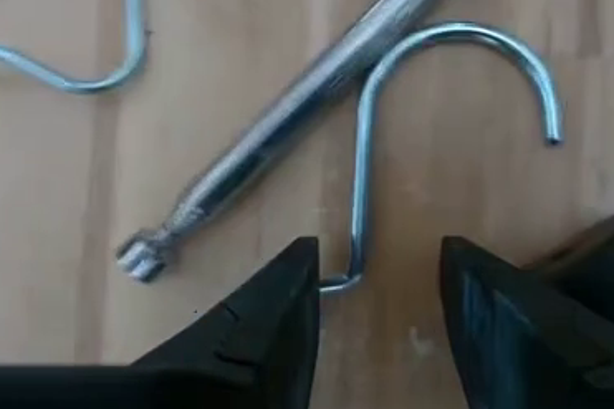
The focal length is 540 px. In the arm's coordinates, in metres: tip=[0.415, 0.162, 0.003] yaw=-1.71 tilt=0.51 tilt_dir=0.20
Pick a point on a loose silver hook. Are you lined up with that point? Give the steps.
Loose silver hook: pixel (369, 146)
Spot straight below the gripper: (386, 254)
Offset right in the picture ~ -0.003 m
Offset up in the picture ~ 0.023 m
Picture right, in the arm's axes = (cos(yaw), sin(yaw)) = (cos(-1.71), sin(-1.71)) = (-0.139, -0.990)
Picture up, in the arm's axes = (-sin(yaw), cos(yaw)) = (0.990, -0.139)
Move = offset right * picture right + offset up * picture up = -0.003 * (-0.139, -0.990) + 0.023 * (0.990, -0.139) = (0.023, 0.000) m
Goal = tip + move = (0.415, 0.162) + (0.023, 0.000) = (0.438, 0.162) m
Length of the move = sqrt(0.023**2 + 0.000**2) = 0.023 m
Lined up (within 0.02 m)? 0.023 >= 0.02, so no
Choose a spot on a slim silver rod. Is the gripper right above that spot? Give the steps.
Slim silver rod: pixel (346, 60)
Spot straight below the gripper: (386, 254)
Offset right in the picture ~ -0.007 m
Offset up in the picture ~ 0.040 m
Picture right, in the arm's axes = (cos(yaw), sin(yaw)) = (cos(-1.71), sin(-1.71)) = (-0.139, -0.990)
Picture up, in the arm's axes = (-sin(yaw), cos(yaw)) = (0.990, -0.139)
Move = offset right * picture right + offset up * picture up = -0.007 * (-0.139, -0.990) + 0.040 * (0.990, -0.139) = (0.041, 0.001) m
Goal = tip + move = (0.415, 0.162) + (0.041, 0.001) = (0.456, 0.163) m
Length of the move = sqrt(0.041**2 + 0.001**2) = 0.041 m
Lined up (within 0.02 m)? 0.041 >= 0.02, so no
